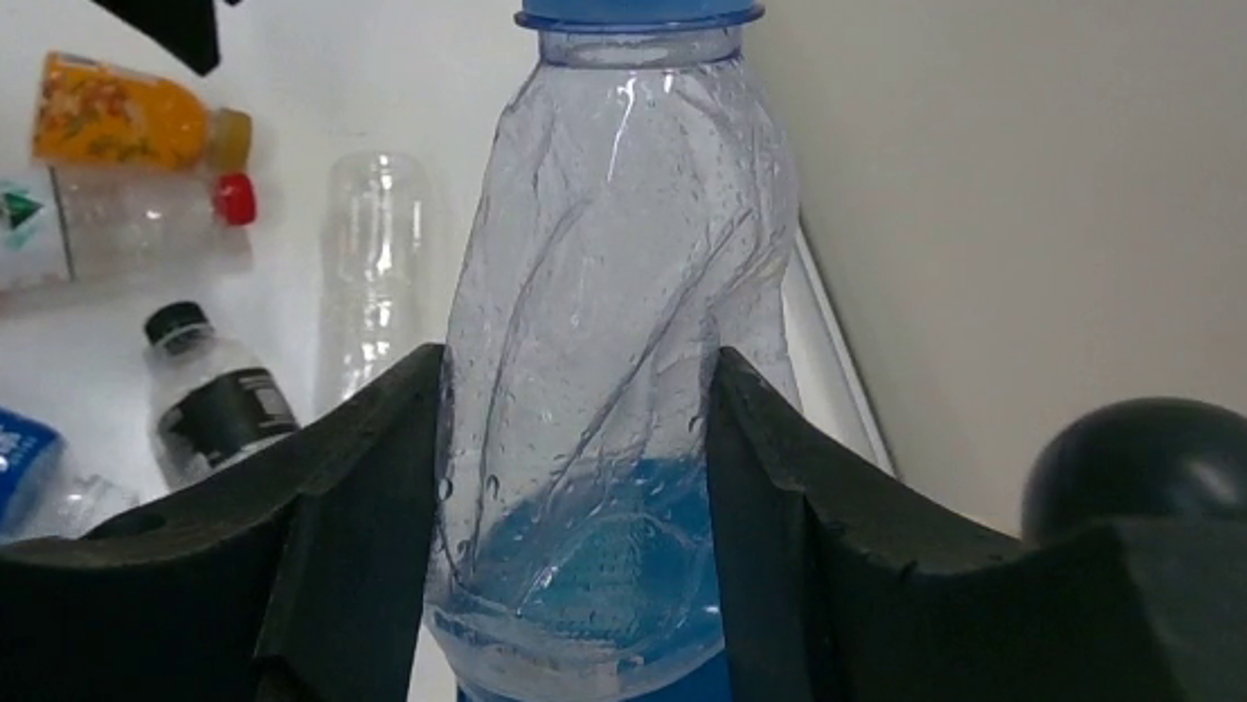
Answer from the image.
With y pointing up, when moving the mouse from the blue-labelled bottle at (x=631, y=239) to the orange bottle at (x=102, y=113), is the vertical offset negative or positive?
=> Positive.
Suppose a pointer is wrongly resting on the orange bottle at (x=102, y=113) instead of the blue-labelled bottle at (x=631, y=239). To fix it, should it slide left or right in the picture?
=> Right.
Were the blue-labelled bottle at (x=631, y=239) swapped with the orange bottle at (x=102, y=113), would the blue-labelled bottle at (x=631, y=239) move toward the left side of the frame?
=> Yes.
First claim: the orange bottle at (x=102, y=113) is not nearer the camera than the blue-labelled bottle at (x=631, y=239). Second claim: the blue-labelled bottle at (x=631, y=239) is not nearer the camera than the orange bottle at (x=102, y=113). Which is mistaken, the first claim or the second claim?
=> The second claim.
